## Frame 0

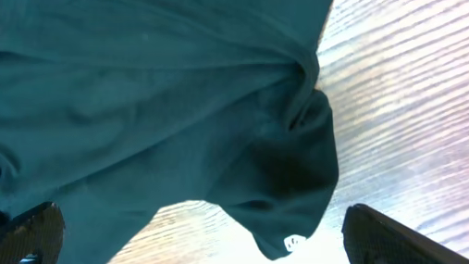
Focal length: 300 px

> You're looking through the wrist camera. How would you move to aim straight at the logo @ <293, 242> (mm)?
77 millimeters to the right / 137 millimeters down
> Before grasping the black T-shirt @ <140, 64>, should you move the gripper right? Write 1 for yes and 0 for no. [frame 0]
0
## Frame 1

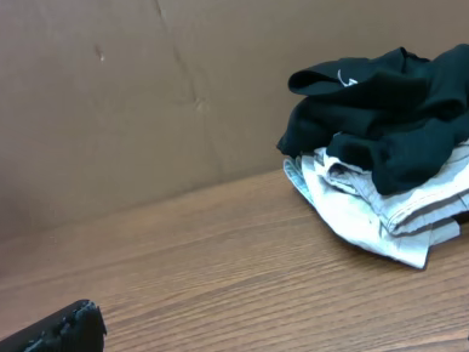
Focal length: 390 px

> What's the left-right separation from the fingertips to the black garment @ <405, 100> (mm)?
115 millimeters to the right
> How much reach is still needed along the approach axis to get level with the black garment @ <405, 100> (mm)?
Approx. 312 millimeters
